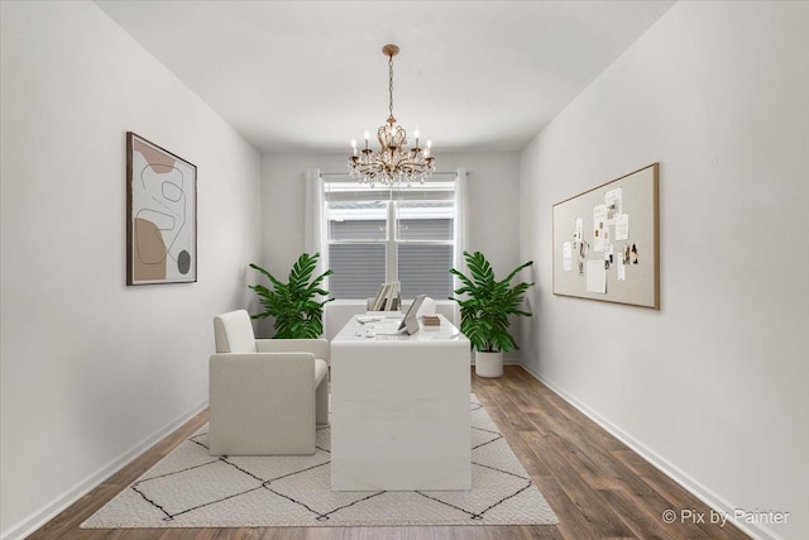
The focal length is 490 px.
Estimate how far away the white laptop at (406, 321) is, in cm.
266.0
